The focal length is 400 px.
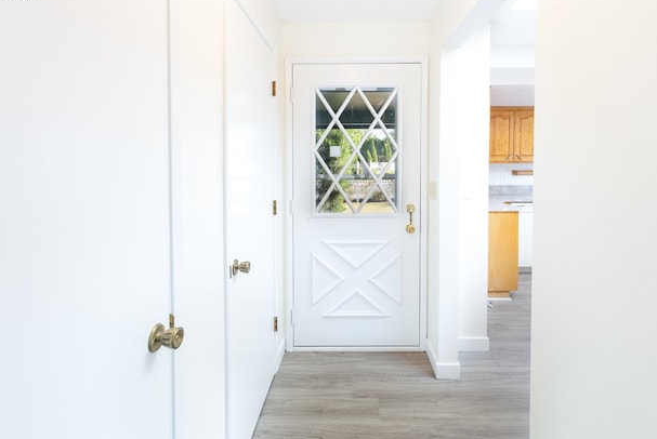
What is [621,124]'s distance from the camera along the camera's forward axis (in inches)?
35.6

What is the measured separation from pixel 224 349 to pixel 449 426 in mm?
1322

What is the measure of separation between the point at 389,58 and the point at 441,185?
102 centimetres

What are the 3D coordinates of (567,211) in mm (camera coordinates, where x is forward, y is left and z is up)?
(1129, -674, 23)

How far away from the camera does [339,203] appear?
3.04 metres

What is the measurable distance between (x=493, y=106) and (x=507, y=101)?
0.20 metres

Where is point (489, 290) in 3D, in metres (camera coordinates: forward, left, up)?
(4.39, -1.76, -0.77)

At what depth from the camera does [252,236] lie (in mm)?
2083

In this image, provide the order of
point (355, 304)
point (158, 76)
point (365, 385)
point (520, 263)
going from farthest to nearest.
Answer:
1. point (520, 263)
2. point (355, 304)
3. point (365, 385)
4. point (158, 76)

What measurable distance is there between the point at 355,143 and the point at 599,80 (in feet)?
6.78

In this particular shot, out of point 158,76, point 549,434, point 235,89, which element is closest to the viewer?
point 158,76

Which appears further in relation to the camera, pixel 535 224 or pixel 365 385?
pixel 365 385

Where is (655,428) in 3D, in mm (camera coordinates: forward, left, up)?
(830, -676, -433)

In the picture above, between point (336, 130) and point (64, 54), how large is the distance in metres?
2.38

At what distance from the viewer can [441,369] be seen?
2.67 metres

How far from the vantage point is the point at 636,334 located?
872 millimetres

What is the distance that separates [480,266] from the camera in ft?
10.4

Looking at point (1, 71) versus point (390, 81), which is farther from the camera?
point (390, 81)

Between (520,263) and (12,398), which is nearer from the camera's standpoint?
(12,398)

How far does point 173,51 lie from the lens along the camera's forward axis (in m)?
1.09

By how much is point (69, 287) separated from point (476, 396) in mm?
2408

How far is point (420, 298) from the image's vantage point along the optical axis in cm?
305

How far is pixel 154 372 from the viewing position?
3.28ft
